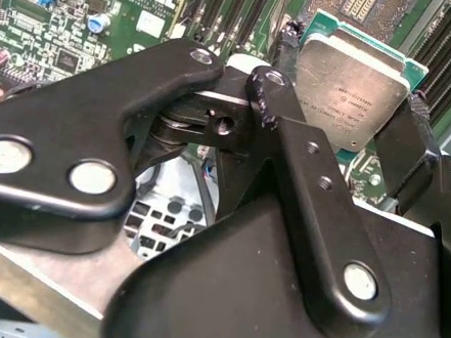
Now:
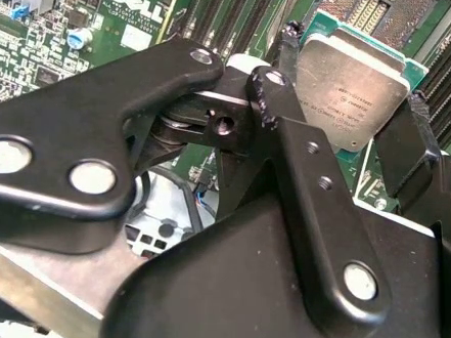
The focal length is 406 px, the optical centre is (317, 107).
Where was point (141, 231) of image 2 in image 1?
[151, 208]
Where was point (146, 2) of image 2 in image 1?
out of view
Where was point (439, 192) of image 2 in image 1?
on the gripper
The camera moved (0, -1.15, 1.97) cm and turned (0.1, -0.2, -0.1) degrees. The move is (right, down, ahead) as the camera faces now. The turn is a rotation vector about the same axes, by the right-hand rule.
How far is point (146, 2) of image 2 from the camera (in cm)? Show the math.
In image 1: out of view, so can't triangulate
Depth ≈ 19.5 cm
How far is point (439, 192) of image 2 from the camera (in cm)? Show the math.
In image 1: it moves with the camera, so can't triangulate
Depth ≈ 11.0 cm
